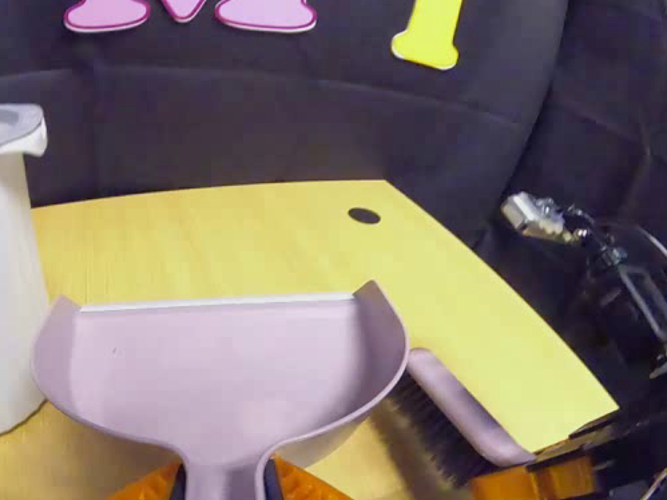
**Which is farther away in this picture, the surface at <143, 50> or the surface at <481, 157>?**
The surface at <481, 157>.

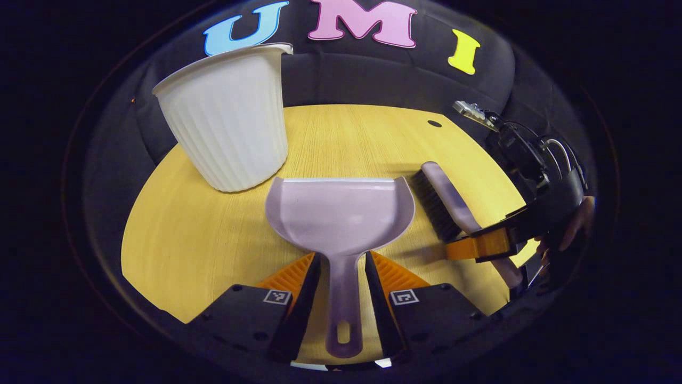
**Which is farther away in this picture, the surface at <297, 108> or the surface at <233, 289>?**
The surface at <297, 108>.

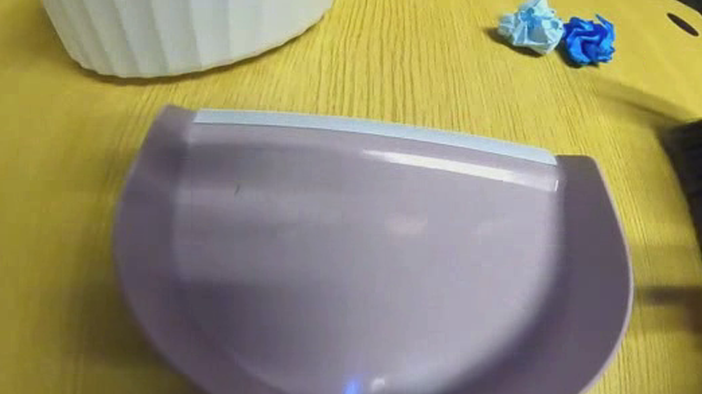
**Which is farther away in this picture, the surface at <342, 10> or the surface at <570, 292>?**
The surface at <342, 10>.

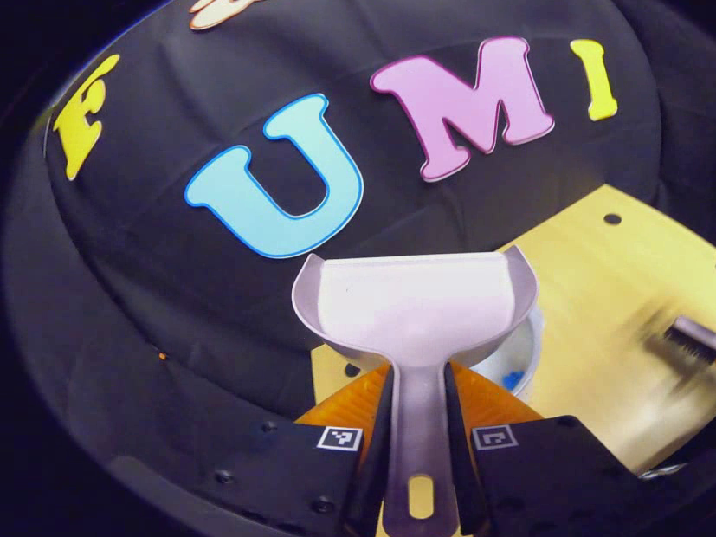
**Which is farther away in this picture, the surface at <522, 86> or the surface at <635, 336>?**
The surface at <522, 86>.

